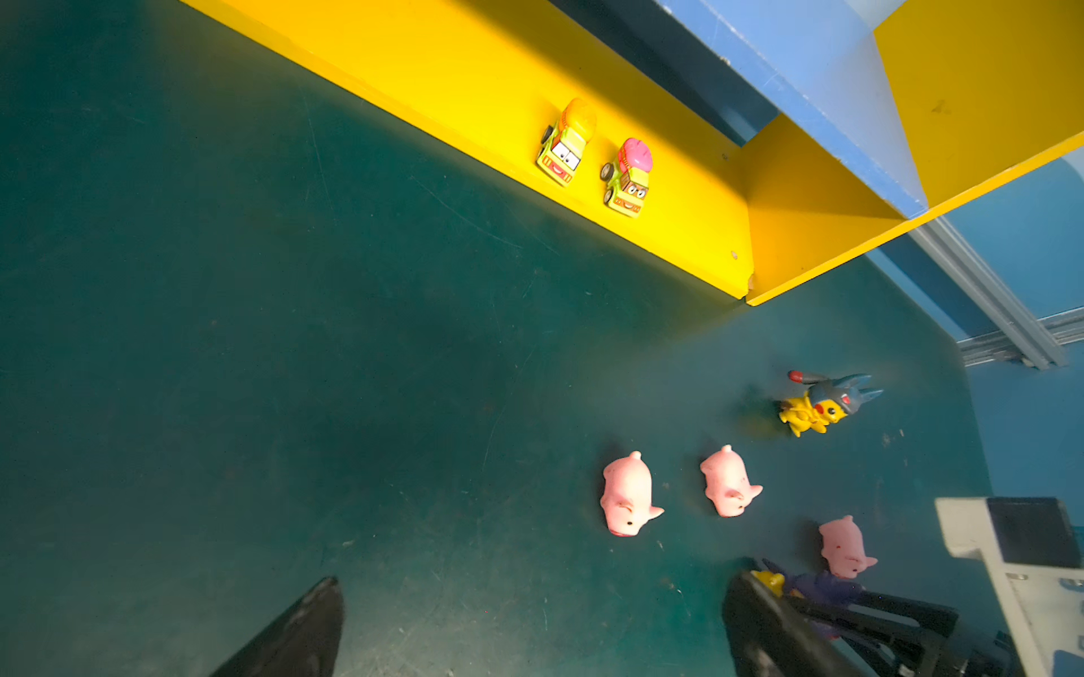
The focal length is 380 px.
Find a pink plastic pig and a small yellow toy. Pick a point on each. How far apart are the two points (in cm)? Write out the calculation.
Pink plastic pig: pixel (626, 497), depth ≈ 23.5 cm
Small yellow toy: pixel (566, 139), depth ≈ 26.7 cm
Offset in the image plane ≈ 22.8 cm
Depth offset = 26.7 - 23.5 = 3.2 cm
Total distance = √(offset in the image plane² + depth offset²) = √(22.8² + 3.2²) = 23.0 cm
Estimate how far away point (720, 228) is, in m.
0.380
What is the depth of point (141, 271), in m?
0.172
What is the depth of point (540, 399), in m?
0.248
